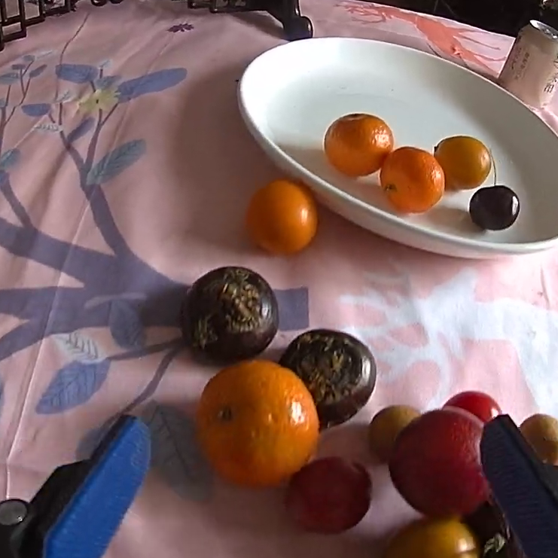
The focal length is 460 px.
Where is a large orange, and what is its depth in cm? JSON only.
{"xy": [256, 417], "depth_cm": 14.4}
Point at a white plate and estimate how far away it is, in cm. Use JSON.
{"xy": [297, 87], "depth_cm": 32.5}
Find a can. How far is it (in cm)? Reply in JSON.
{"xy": [540, 56], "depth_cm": 39.3}
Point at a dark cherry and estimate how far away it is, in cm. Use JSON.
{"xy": [494, 206], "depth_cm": 25.5}
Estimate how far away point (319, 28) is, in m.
0.460
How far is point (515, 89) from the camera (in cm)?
43.4
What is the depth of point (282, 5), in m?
0.423
